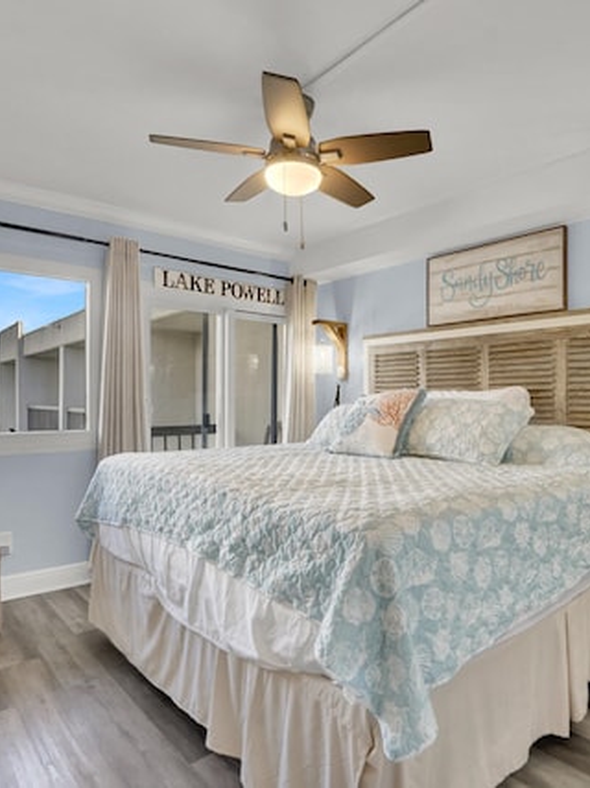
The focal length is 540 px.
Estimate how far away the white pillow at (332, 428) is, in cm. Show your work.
Opposite edges: (346, 404), (316, 447)
Actual span: about 33.1 cm
Span in the image = sqrt((346 - 316)^2 + (447 - 404)^2) = 52 px
Distance from the camera = focal length * actual span / span in the image = 540 * 33.1 / 52 = 343.7 cm
